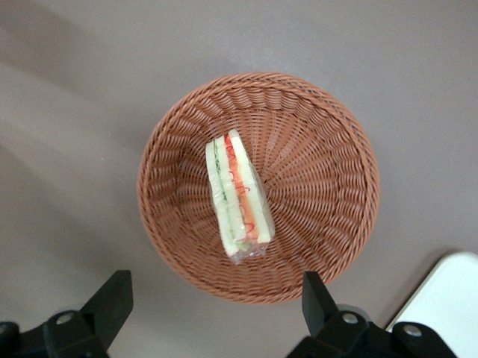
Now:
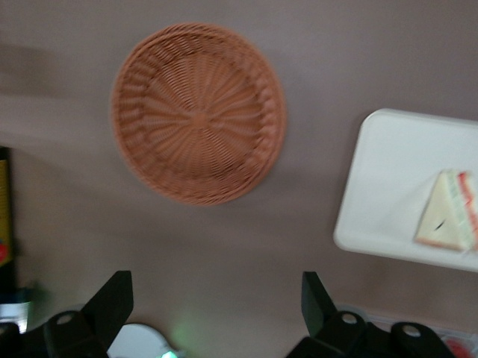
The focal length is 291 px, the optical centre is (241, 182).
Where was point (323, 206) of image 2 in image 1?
hidden
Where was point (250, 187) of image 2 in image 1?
[292, 299]
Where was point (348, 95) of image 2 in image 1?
[437, 222]
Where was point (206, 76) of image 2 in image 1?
[284, 143]
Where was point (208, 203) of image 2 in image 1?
[230, 300]
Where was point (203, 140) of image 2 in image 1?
hidden
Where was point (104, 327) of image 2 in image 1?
on the gripper
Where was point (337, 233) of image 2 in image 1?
out of view
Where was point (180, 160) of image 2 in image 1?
[209, 229]
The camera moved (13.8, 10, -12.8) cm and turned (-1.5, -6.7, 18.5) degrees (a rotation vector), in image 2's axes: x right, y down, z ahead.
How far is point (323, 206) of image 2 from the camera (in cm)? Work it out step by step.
Match in image 1: hidden, so can't triangulate
Estimated depth ~ 55.2 cm
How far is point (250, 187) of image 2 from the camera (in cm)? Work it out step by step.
Match in image 1: (292, 299)
Lens distortion: small
With the camera's turn undone = (292, 299) rotated by (1.5, 6.7, -18.5) degrees = (361, 266)
Disparity in x = 361 - 250 = 111 px
Pixels from centre = 361 - 241 = 120 px
Depth = (focal length * move right - pixels from centre * move ahead) / disparity = (291 * 13.8 - 120 * (-12.8)) / 111 = (4015.8 - (-1536)) / 111 = 5551.8 / 111 = 50.0 cm
